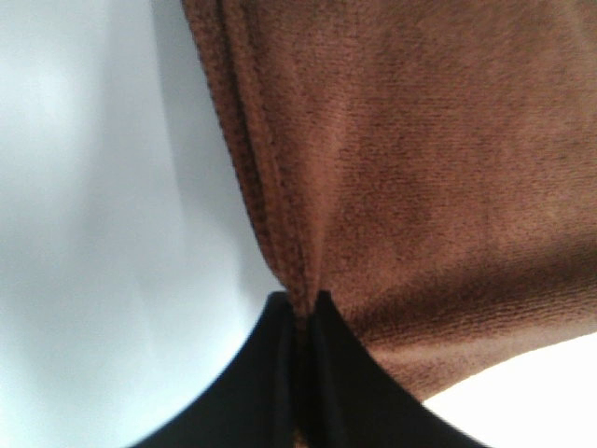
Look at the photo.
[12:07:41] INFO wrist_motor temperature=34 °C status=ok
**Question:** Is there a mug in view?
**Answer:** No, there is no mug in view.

**Question:** I need to know if point [79, 344] is closer than 25cm to the camera. Reply YES or NO.
**Answer:** YES

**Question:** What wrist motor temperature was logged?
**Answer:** The logged wrist motor temperature was 34 °C.

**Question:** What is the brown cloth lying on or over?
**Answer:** A pale, whitish surface

**Question:** Camera distance of the fuzzy cloth at [420, 168] in cm?
**Answer:** 14.7cm

**Question:** whether point [49, 147] is farther from the viewer than point [538, 242]
Reply YES or NO.
**Answer:** NO

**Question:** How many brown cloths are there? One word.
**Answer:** One

